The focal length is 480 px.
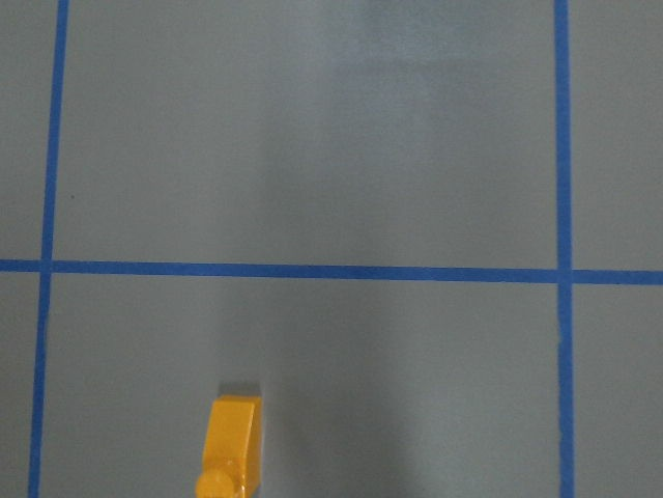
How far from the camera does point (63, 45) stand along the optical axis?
0.398 meters

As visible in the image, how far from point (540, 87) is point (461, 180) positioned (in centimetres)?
8.7

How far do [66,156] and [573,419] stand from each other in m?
0.435

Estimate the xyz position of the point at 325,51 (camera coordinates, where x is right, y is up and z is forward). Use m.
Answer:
(-0.005, 0.151, 0.369)

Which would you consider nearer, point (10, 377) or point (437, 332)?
point (437, 332)

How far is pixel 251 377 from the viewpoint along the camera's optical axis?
36.2 cm

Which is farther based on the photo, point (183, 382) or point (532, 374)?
point (183, 382)

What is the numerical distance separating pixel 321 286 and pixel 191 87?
19.0 centimetres

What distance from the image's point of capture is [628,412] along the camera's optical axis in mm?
328

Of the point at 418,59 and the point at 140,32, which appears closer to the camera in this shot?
the point at 418,59

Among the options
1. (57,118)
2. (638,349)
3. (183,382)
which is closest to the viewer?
(638,349)

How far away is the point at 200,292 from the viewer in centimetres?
37.1

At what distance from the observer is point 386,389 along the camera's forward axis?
34.9 cm

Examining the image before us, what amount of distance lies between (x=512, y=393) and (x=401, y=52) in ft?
0.861

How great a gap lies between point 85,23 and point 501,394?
1.443ft

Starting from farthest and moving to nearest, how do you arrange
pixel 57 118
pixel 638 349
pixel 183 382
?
pixel 57 118 → pixel 183 382 → pixel 638 349

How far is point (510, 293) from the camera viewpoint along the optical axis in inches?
13.46

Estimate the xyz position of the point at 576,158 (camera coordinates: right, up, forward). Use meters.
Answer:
(0.174, 0.064, 0.341)

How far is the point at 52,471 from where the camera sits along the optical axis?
1.239 ft

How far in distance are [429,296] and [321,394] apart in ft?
0.354

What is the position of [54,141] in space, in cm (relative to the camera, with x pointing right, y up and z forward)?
(-23.0, 8.7, 39.4)

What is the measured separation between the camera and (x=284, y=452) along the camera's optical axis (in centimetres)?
35.6

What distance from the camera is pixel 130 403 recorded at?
37.3 cm
